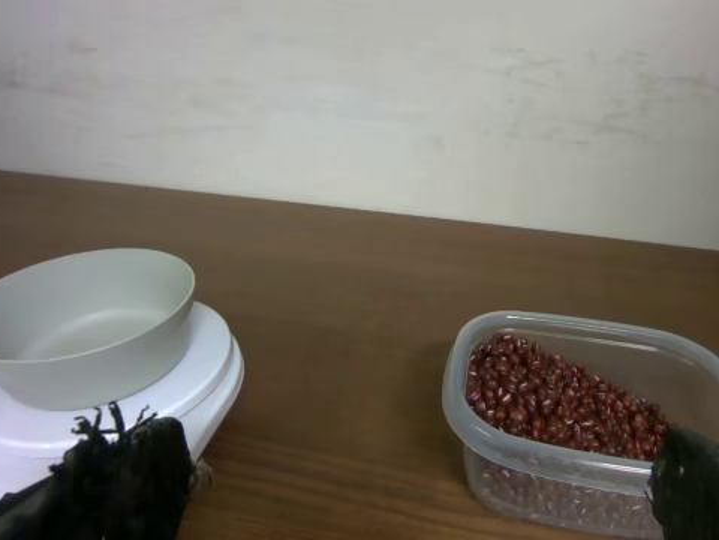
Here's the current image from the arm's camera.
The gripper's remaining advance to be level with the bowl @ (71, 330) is twenty centimetres.
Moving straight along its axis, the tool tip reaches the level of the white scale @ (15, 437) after twelve centimetres.
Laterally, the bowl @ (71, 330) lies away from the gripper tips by twenty-four centimetres left.
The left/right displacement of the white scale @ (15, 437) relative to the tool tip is twenty-two centimetres left.
